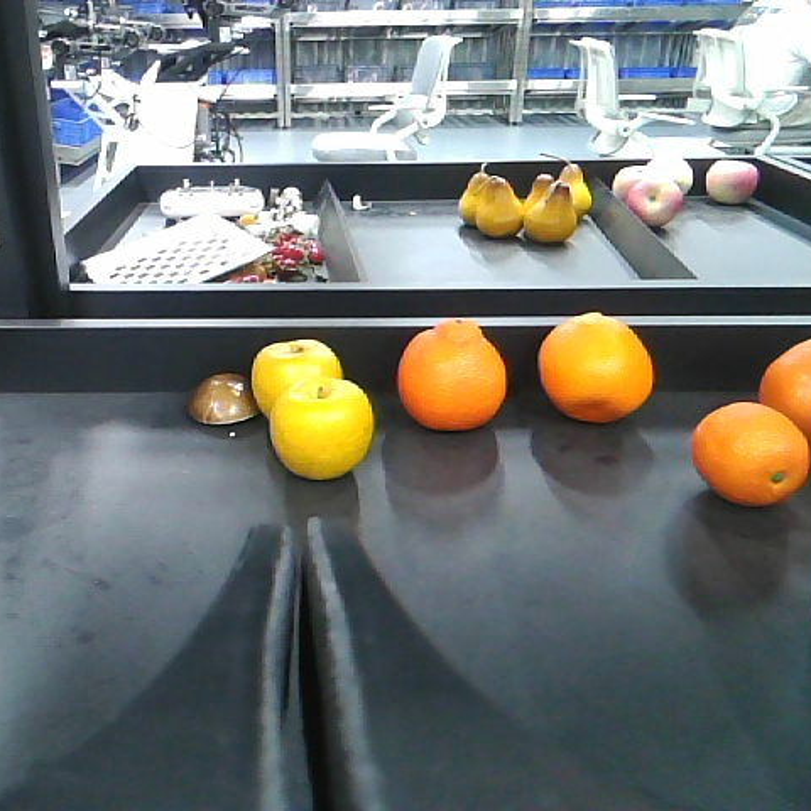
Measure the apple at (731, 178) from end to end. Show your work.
Physical size ~ 7.5 cm
Opposite edges: (731, 159), (731, 203)
Size in the image = 203 - 159 = 44 px
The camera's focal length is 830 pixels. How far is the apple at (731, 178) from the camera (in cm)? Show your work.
Distance from the camera = focal length * physical size / size in the image = 830 * 7.5 / 44 = 141.5 cm
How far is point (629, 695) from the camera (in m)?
0.464
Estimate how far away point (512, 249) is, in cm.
125.3
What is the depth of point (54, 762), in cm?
41.7
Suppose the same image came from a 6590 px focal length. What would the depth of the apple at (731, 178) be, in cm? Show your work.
Distance from the camera = focal length * physical size / size in the image = 6590 * 7.5 / 44 = 1123.3 cm
